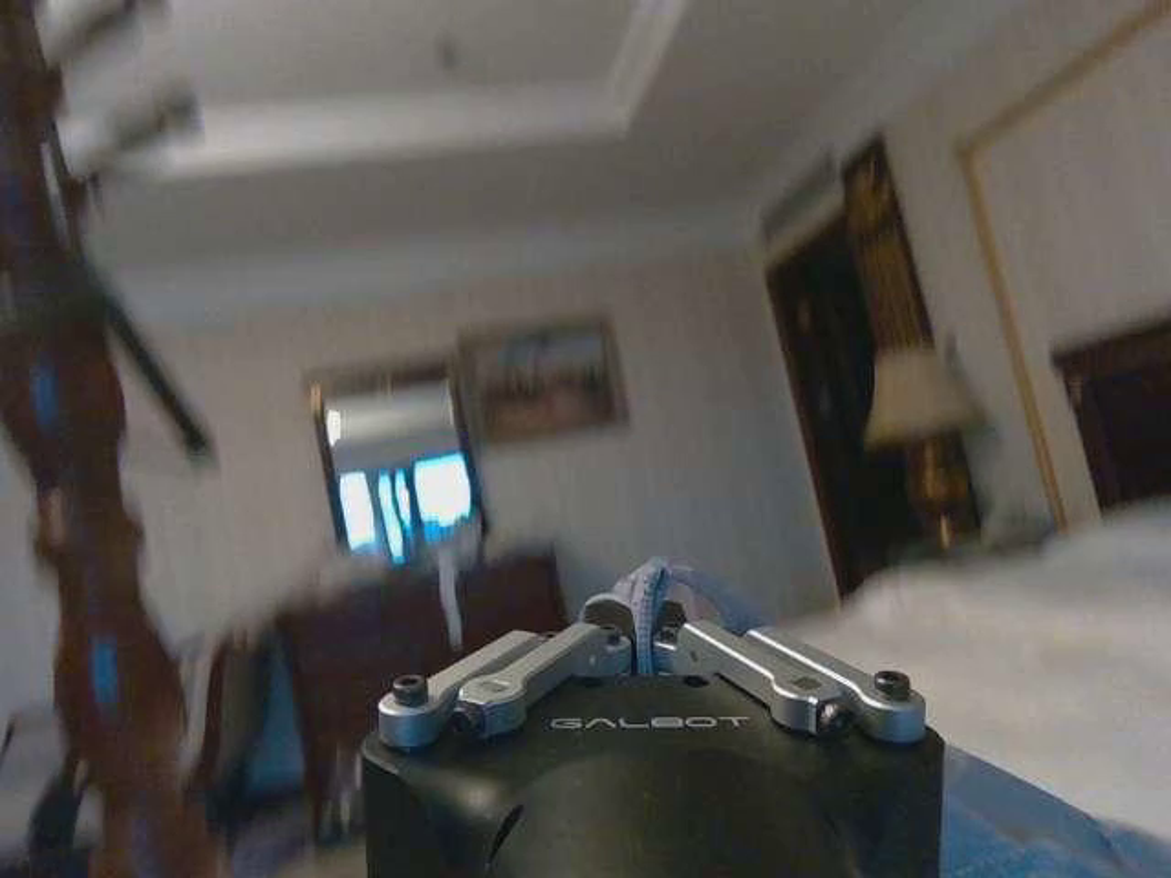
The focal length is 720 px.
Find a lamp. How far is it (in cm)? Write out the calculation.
Position in the image: (924, 403)
Endpoints: (877, 361), (969, 490)
Span in pixels = √((969 - 877)² + (490 - 361)²) = 158 px
True span ≈ 58.7 cm
Depth = focal length × true span / span in pixels = 720 × 58.7 / 158 = 267.5 cm
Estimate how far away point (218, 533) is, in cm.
335.3
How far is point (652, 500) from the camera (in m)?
3.824
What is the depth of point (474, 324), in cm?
373.6
